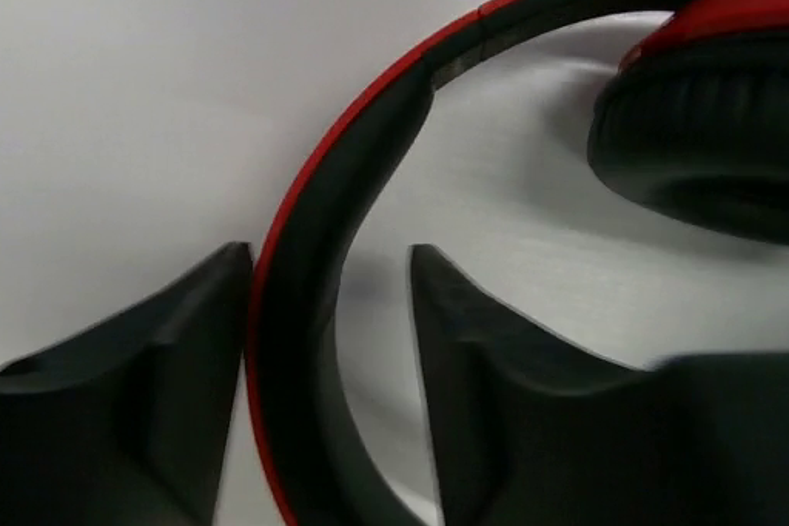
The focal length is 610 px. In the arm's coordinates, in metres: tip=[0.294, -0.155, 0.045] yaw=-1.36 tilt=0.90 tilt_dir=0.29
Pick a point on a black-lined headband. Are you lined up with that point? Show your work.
Black-lined headband: at (344, 181)
Going straight down, the gripper lands at: (327, 254)
Offset right in the picture ≈ 0.005 m
Offset up in the picture ≈ 0.018 m
Picture right, in the arm's axes = (cos(yaw), sin(yaw)) = (cos(-1.36), sin(-1.36)) = (0.209, -0.978)
Picture up, in the arm's axes = (-sin(yaw), cos(yaw)) = (0.978, 0.209)
Move = offset right × picture right + offset up × picture up = 0.005 × (0.209, -0.978) + 0.018 × (0.978, 0.209) = (0.019, -0.001) m
Goal = tip + move = (0.294, -0.155) + (0.019, -0.001) = (0.313, -0.156) m
Length of the move = √(0.019² + (-0.001)²) = 0.019 m
Lined up (within 0.02 m)? 0.019 < 0.02, so yes
